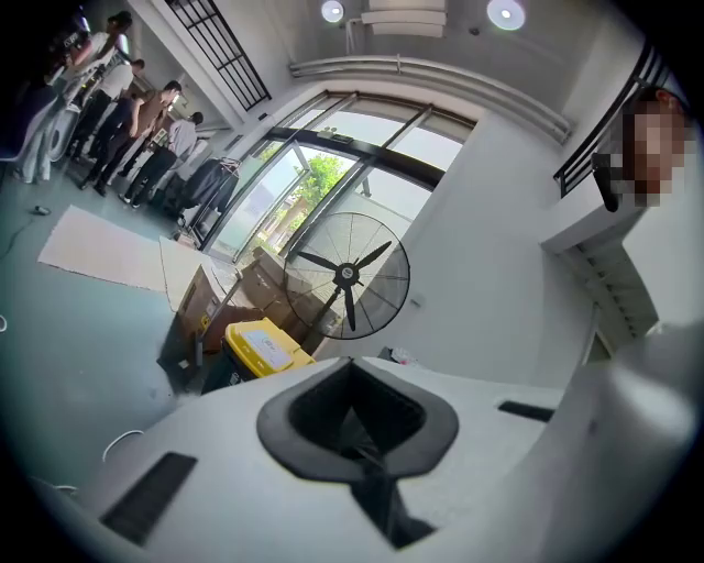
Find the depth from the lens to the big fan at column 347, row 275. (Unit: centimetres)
roughly 93.6 centimetres

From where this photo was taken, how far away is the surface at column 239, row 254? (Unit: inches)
roughly 107.5 inches

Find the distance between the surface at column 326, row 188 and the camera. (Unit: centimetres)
roughly 263.0 centimetres

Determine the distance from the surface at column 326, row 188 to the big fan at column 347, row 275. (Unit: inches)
roughly 91.5 inches

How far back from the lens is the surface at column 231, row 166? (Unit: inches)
roughly 80.0 inches

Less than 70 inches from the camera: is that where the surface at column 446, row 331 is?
yes

